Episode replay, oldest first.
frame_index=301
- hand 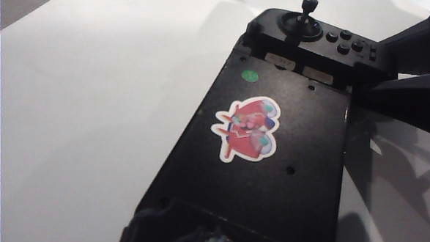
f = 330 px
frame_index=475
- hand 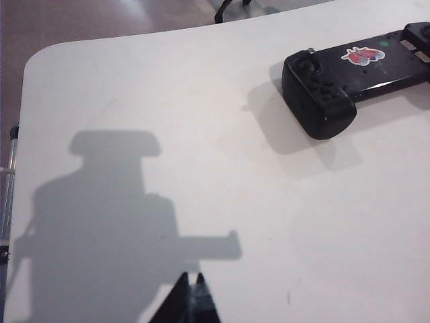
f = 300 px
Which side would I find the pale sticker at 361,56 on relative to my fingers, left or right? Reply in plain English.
Going by the photo, right.

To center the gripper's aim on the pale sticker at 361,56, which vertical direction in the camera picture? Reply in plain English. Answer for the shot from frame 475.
In the picture, up.

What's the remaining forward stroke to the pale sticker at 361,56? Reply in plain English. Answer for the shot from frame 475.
Looks like 311 mm.

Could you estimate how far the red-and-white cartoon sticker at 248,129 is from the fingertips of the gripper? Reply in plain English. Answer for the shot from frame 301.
Approximately 79 mm.

